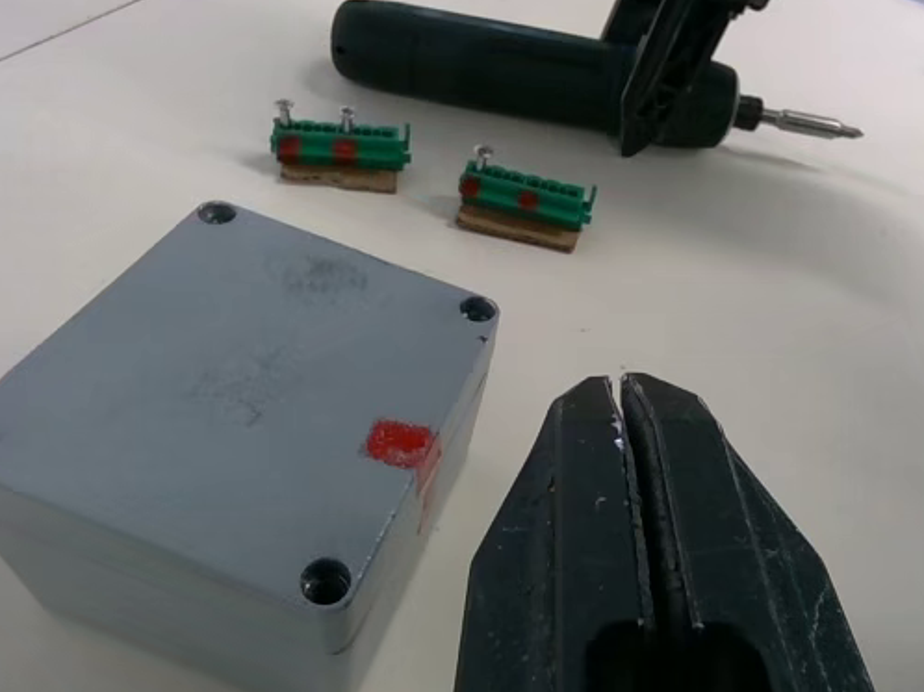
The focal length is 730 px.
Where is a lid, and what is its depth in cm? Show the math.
Location: (223, 371)
Edges: (54, 334), (425, 459)
Span in pixels = sqrt((425 - 54)**2 + (459 - 334)**2) = 391 px
Actual span ~ 7.3 cm
Distance from the camera = focal length * actual span / span in pixels = 730 * 7.3 / 391 = 13.6 cm
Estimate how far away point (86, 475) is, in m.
0.116
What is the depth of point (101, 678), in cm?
14.4
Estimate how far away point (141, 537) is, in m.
0.111
